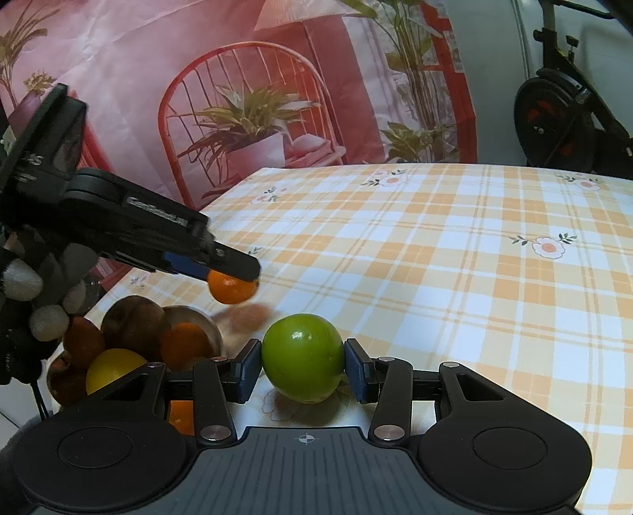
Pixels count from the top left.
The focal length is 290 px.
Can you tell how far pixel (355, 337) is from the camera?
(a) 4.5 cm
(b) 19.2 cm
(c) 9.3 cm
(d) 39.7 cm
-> (b)
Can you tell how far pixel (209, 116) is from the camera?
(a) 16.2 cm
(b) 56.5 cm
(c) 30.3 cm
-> (b)
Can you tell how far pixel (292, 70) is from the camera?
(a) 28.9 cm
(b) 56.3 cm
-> (b)
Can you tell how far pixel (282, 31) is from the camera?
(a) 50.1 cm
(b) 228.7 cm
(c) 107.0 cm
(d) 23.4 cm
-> (a)
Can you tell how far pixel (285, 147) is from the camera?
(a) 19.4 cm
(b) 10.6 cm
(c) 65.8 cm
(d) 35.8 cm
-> (c)
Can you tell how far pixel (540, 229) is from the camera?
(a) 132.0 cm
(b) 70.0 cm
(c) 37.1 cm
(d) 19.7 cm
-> (d)
